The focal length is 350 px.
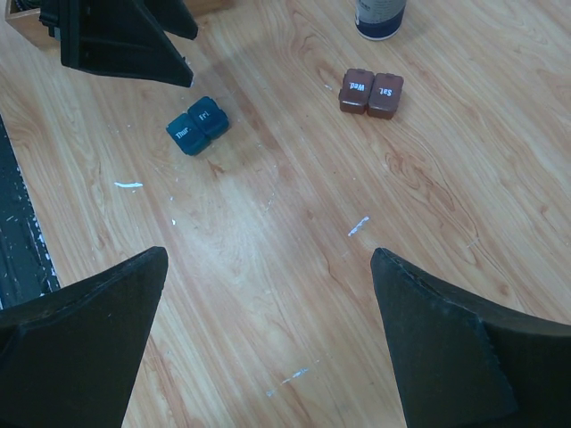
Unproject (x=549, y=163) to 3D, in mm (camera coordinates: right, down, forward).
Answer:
(249, -45, 322)

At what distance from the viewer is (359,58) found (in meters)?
0.379

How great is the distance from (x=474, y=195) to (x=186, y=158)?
0.958 ft

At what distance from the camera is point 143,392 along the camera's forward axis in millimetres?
320

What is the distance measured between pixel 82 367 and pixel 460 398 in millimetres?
92

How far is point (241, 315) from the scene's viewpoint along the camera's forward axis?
12.82 inches

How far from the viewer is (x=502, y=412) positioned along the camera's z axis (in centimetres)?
6.7

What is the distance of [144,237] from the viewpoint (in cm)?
36.0

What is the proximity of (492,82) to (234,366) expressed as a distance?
377 millimetres

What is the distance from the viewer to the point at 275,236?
1.118 feet

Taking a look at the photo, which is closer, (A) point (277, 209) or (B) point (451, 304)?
(B) point (451, 304)

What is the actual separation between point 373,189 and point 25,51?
48.1 cm

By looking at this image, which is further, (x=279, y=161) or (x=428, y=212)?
(x=279, y=161)

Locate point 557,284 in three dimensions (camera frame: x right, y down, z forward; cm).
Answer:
(23.5, 6.3, 29.4)

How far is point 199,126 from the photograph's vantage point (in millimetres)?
358

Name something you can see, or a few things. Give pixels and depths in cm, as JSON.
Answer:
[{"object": "small teal case", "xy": [197, 126], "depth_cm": 35.8}, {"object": "brown case", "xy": [375, 93], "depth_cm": 34.0}]

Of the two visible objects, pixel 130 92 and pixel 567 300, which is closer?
pixel 567 300

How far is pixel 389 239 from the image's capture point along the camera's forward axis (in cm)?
32.4
